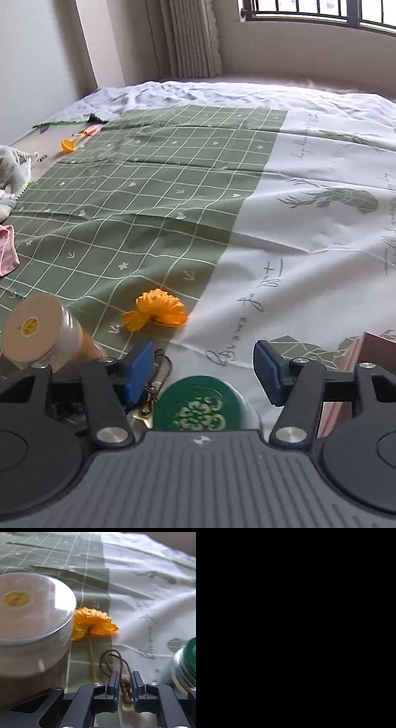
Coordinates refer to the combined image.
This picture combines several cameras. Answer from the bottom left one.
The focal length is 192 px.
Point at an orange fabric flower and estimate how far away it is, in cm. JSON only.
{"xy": [93, 624], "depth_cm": 23.5}
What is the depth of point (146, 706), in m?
0.10
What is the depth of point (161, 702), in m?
0.08
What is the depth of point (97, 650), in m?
0.22
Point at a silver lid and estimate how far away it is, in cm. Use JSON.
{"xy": [21, 619], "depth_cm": 9.1}
